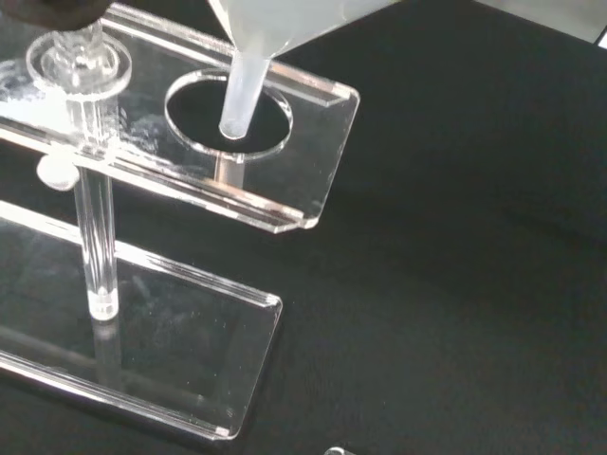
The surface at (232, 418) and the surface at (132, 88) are 201 millimeters apart.
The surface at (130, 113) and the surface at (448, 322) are 279 millimeters apart.
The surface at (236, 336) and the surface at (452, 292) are 162 millimeters apart.
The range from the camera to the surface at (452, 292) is 420 millimeters.
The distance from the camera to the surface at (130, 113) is 198 millimeters.
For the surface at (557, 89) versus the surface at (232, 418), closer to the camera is the surface at (232, 418).
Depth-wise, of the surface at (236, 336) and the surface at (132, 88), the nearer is the surface at (132, 88).
